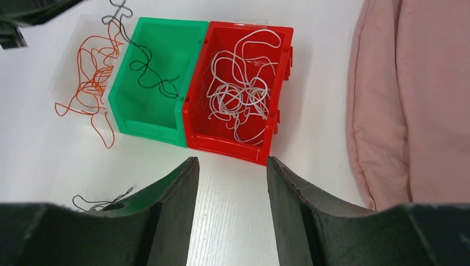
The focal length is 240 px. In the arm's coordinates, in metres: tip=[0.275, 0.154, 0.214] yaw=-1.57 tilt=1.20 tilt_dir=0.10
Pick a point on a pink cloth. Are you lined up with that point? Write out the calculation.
Pink cloth: pixel (408, 116)
Where the gripper would land if lowered straight down: (265, 186)
Gap right in the picture ≈ 0.189 m
Gap up in the picture ≈ 0.084 m
Picture right, in the arm's axes = (cos(yaw), sin(yaw)) = (cos(-1.57), sin(-1.57)) = (0.001, -1.000)
Picture up, in the arm's axes = (-sin(yaw), cos(yaw)) = (1.000, 0.001)
Move = gap right × picture right + gap up × picture up = 0.189 × (0.001, -1.000) + 0.084 × (1.000, 0.001) = (0.084, -0.189) m
Target = tip + move = (0.275, 0.154) + (0.084, -0.189) = (0.359, -0.035) m
Distance to move = √(0.084² + (-0.189)²) = 0.207 m
Lined up (within 0.02 m)? 0.207 ≥ 0.02, so no
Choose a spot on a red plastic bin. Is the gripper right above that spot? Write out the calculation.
Red plastic bin: pixel (209, 138)
Where the gripper would land if lowered straight down: (265, 186)
Gap right in the picture ≈ -0.068 m
Gap up in the picture ≈ 0.061 m
Picture right, in the arm's axes = (cos(yaw), sin(yaw)) = (cos(-1.57), sin(-1.57)) = (0.001, -1.000)
Picture up, in the arm's axes = (-sin(yaw), cos(yaw)) = (1.000, 0.001)
Move = gap right × picture right + gap up × picture up = -0.068 × (0.001, -1.000) + 0.061 × (1.000, 0.001) = (0.061, 0.068) m
Target = tip + move = (0.275, 0.154) + (0.061, 0.068) = (0.336, 0.222) m
Distance to move = √(0.061² + 0.068²) = 0.091 m
Lined up (within 0.02 m)? 0.091 ≥ 0.02, so no
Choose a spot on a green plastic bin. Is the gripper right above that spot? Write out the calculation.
Green plastic bin: pixel (146, 110)
Where the gripper would land if lowered straight down: (265, 186)
Gap right in the picture ≈ -0.200 m
Gap up in the picture ≈ 0.130 m
Picture right, in the arm's axes = (cos(yaw), sin(yaw)) = (cos(-1.57), sin(-1.57)) = (0.001, -1.000)
Picture up, in the arm's axes = (-sin(yaw), cos(yaw)) = (1.000, 0.001)
Move = gap right × picture right + gap up × picture up = -0.200 × (0.001, -1.000) + 0.130 × (1.000, 0.001) = (0.130, 0.200) m
Target = tip + move = (0.275, 0.154) + (0.130, 0.200) = (0.405, 0.354) m
Distance to move = √(0.130² + 0.200²) = 0.239 m
Lined up (within 0.02 m)? 0.239 ≥ 0.02, so no
